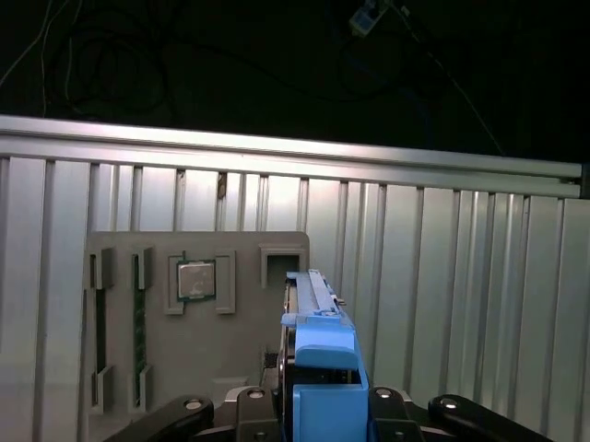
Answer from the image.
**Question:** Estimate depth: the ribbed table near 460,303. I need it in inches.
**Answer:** ~14.9 inches

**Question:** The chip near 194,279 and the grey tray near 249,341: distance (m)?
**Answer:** ~0.079 meters

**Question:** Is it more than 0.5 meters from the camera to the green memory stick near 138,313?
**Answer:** no

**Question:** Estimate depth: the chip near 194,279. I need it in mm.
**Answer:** ~334 millimeters

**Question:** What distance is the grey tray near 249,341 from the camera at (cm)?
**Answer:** ~34.7 centimeters

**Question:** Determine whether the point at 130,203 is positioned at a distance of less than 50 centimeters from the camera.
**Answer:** yes

